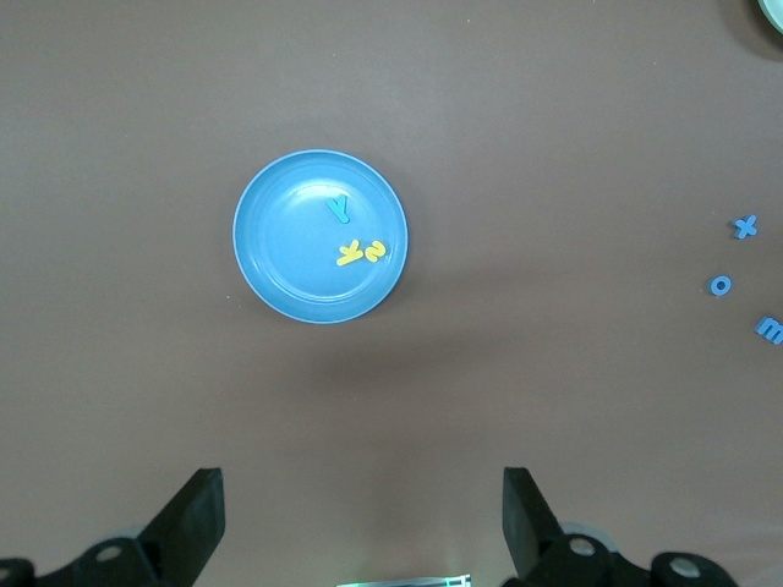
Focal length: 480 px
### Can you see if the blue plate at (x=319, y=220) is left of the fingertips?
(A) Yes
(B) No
(A)

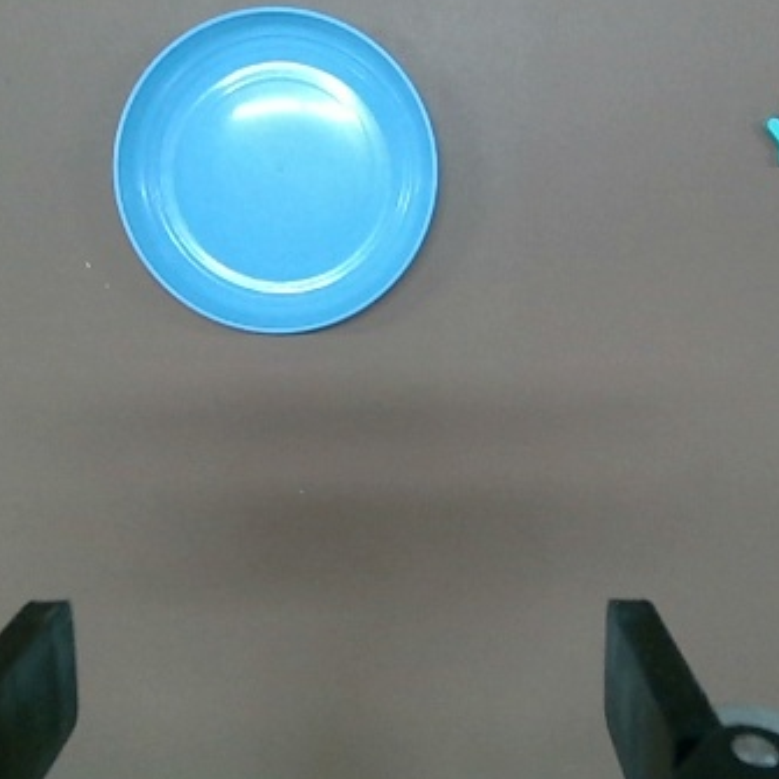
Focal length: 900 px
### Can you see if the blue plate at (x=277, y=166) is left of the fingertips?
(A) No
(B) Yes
(B)

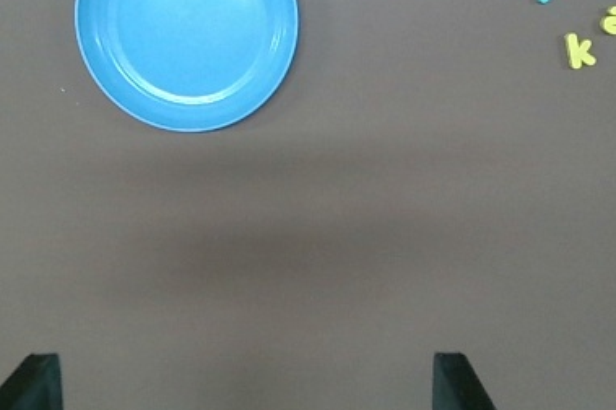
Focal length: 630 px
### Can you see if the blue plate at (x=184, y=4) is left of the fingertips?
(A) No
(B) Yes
(B)

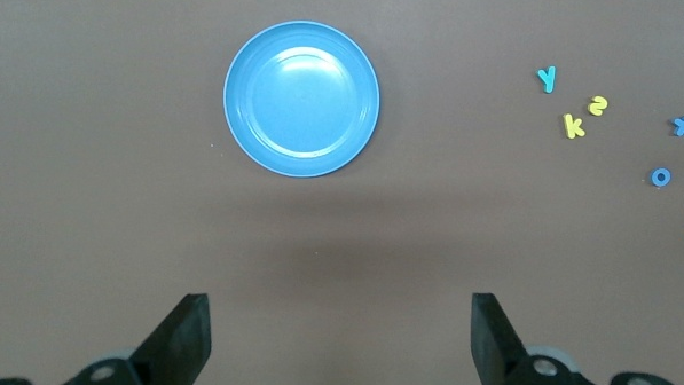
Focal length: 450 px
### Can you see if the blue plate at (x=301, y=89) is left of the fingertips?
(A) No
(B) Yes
(B)

